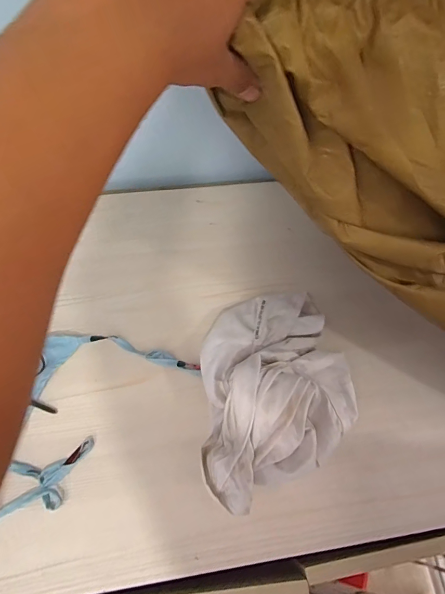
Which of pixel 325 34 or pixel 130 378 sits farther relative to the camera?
pixel 130 378

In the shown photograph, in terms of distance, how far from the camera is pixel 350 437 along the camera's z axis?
0.499 meters

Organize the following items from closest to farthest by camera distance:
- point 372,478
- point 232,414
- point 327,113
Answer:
point 327,113, point 232,414, point 372,478

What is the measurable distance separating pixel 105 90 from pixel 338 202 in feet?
0.643

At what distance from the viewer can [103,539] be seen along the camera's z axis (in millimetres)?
422

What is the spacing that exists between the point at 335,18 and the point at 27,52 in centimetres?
19.1

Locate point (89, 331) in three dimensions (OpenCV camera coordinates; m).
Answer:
(-0.189, 0.049, 0.515)

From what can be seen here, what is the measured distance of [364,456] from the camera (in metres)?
0.492

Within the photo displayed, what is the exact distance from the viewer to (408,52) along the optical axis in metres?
0.238

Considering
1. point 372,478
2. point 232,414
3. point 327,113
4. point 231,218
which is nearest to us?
point 327,113

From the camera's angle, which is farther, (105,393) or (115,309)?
(115,309)

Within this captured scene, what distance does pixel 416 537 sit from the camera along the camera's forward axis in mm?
456

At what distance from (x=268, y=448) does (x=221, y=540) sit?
5.09 inches

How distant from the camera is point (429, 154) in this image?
0.873 ft

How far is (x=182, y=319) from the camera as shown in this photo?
1.816ft

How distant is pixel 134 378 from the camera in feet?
1.625

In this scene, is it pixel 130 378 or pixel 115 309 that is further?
pixel 115 309

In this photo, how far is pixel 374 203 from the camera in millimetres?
309

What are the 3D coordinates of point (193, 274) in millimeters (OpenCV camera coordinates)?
(-47, -37, 588)

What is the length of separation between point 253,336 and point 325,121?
299 mm

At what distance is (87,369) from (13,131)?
416 millimetres

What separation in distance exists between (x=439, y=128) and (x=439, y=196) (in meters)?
0.048

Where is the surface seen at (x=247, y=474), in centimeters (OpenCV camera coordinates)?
(2.7, 19.3, 39.5)
